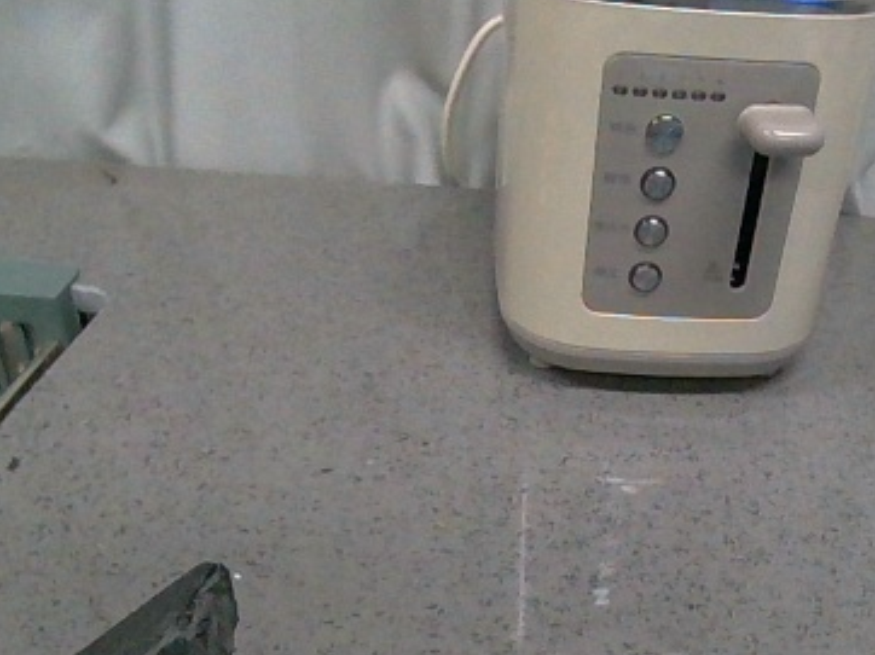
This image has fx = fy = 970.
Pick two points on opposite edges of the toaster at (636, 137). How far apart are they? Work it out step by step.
Physical span ~ 14.8 cm
Opposite edges: (501, 130), (853, 149)
Span in the image = sqrt((853 - 501)**2 + (149 - 130)**2) = 353 px
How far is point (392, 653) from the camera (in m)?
0.32
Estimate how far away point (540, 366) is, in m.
0.48
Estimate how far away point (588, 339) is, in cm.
43.5
